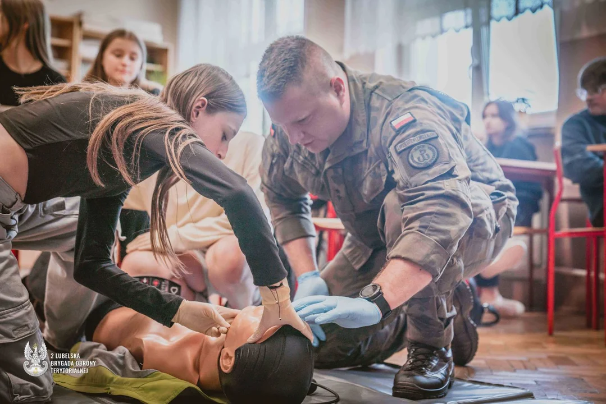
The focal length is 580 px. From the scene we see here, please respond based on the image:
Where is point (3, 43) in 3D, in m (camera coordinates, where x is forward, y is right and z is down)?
(2.59, -1.33, -0.70)

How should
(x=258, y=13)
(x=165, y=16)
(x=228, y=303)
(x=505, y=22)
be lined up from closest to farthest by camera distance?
(x=228, y=303), (x=505, y=22), (x=258, y=13), (x=165, y=16)

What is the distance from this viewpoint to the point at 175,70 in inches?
258

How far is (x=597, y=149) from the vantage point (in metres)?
2.46

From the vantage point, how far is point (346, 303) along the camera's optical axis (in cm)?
125

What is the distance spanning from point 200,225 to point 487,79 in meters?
2.62

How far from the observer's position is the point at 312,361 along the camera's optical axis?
1251 millimetres

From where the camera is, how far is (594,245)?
10.3ft

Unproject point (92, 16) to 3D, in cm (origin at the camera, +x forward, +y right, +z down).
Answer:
(553, -199, -176)

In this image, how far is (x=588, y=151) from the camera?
2973 millimetres

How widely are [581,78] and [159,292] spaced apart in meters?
2.61

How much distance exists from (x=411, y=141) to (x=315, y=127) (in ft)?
0.94

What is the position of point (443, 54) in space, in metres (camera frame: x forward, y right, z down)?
(4.13, 0.99, -1.05)

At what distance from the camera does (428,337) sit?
61.9 inches

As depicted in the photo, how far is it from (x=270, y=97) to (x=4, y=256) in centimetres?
73

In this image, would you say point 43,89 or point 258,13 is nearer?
point 43,89

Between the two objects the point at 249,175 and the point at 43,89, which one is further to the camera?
the point at 249,175

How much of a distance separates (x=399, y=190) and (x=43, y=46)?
76.8 inches

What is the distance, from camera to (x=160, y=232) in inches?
56.7

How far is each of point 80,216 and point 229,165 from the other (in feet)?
2.39

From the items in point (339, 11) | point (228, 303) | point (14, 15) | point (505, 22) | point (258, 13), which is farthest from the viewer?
point (258, 13)

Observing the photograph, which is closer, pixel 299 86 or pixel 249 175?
pixel 299 86

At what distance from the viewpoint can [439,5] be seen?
4027 millimetres
